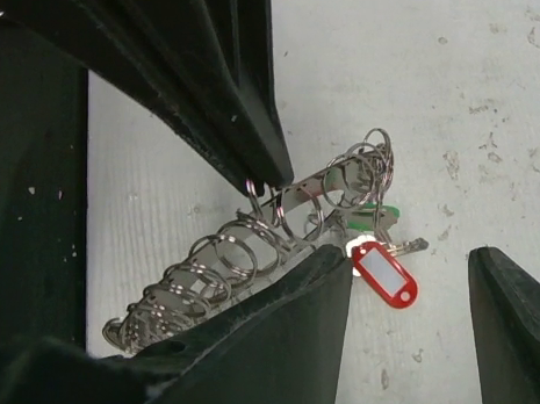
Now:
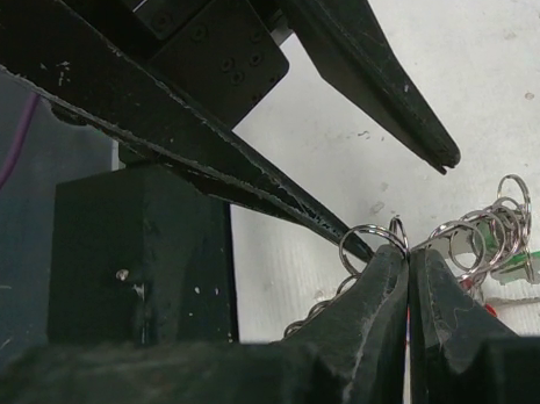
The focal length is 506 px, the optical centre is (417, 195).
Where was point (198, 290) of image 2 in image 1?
[32, 191]
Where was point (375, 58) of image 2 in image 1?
moved
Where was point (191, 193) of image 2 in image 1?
[34, 73]
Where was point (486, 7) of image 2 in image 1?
out of view
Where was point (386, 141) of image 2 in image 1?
[289, 56]
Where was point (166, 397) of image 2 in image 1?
on the gripper
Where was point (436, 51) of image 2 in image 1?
out of view
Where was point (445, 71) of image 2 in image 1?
out of view
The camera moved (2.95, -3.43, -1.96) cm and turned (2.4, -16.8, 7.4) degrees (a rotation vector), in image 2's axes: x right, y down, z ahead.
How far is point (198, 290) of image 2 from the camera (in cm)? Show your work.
In image 1: (32, 191)
Lens distortion: too large to triangulate
Depth by eye ≈ 35.3 cm
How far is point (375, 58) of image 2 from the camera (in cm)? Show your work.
In image 1: it moved, so can't triangulate
Depth by eye ≈ 14.9 cm
